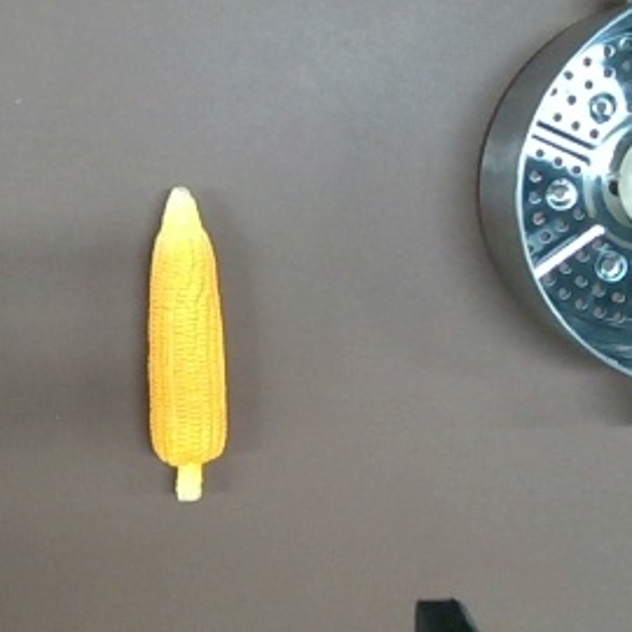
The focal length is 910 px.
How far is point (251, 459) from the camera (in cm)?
63.3
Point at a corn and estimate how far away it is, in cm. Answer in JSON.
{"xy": [188, 359], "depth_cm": 57.7}
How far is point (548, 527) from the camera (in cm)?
64.0
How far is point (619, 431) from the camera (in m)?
0.627
